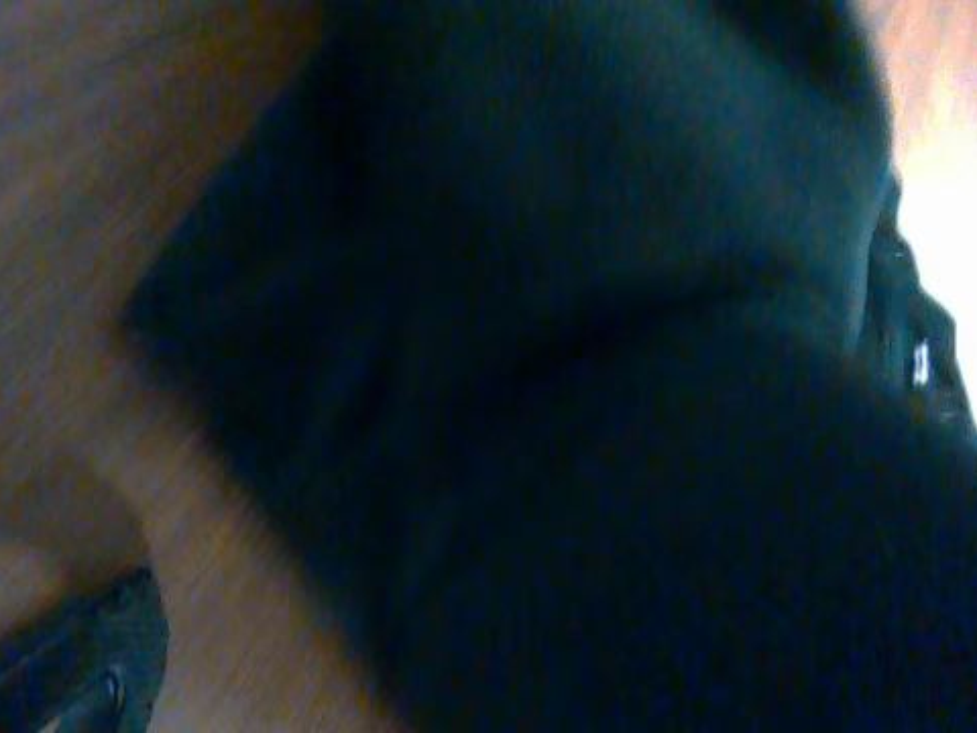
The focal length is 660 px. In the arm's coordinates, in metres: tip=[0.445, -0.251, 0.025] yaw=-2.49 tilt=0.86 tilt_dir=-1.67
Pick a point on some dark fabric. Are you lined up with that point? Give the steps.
Dark fabric: at (499, 302)
Spot straight below the gripper: (398, 577)
Error right in the picture ~ 0.007 m
Error up in the picture ~ 0.045 m
Picture right, in the arm's axes = (cos(yaw), sin(yaw)) = (cos(-2.49), sin(-2.49)) = (-0.795, -0.606)
Picture up, in the arm's axes = (-sin(yaw), cos(yaw)) = (0.606, -0.795)
Move = error right * picture right + error up * picture up = 0.007 * (-0.795, -0.606) + 0.045 * (0.606, -0.795) = (0.022, -0.040) m
Goal = tip + move = (0.445, -0.251) + (0.022, -0.040) = (0.467, -0.291) m
Distance to move = sqrt(0.022**2 + (-0.040)**2) = 0.046 m
Lined up (within 0.02 m)? 0.046 >= 0.02, so no
